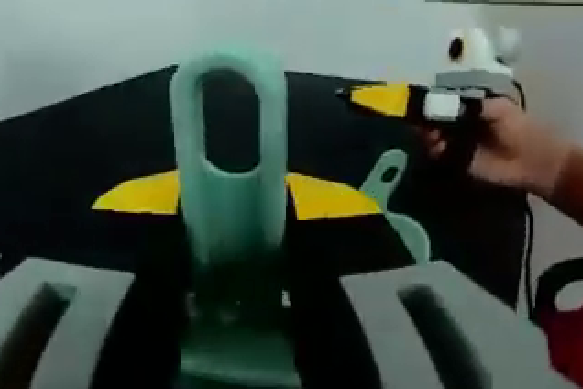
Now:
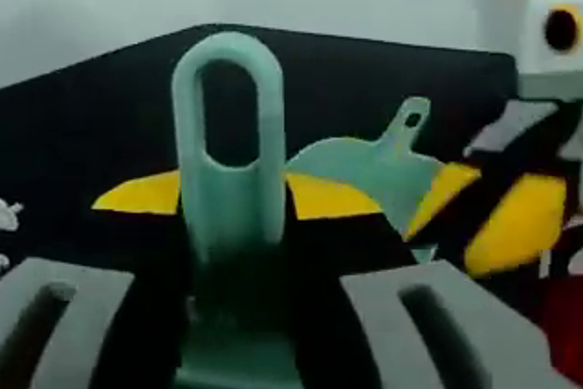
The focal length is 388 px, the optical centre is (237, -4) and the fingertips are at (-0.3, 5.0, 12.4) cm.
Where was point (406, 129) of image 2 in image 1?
[382, 184]
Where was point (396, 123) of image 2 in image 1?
[374, 177]
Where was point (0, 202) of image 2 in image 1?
out of view
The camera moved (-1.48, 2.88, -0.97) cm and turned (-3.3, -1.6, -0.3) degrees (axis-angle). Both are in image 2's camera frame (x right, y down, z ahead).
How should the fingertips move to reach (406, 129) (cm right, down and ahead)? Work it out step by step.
Same point in image 1: (382, 184)
Lens distortion: too large to triangulate
Estimated depth: about 31.6 cm
Right of the camera: about 15.4 cm
Down from the camera: about 12.1 cm
From the fingertips = (right, down, depth) - fingertips = (15.4, 12.1, 31.6) - (-0.3, 5.0, 12.4) = (15.7, 7.1, 19.2) cm
Would the fingertips close on that exact spot? no
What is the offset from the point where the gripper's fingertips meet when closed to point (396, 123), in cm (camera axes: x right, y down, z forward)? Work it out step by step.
Same point in image 1: (374, 177)
Lens distortion: too large to triangulate
Estimated depth: about 33.0 cm
Right of the camera: about 15.0 cm
Down from the camera: about 12.0 cm
From the fingertips = (right, down, depth) - fingertips = (15.0, 12.0, 33.0) - (-0.3, 5.0, 12.4) = (15.3, 7.0, 20.6) cm
Would the fingertips close on that exact spot? no
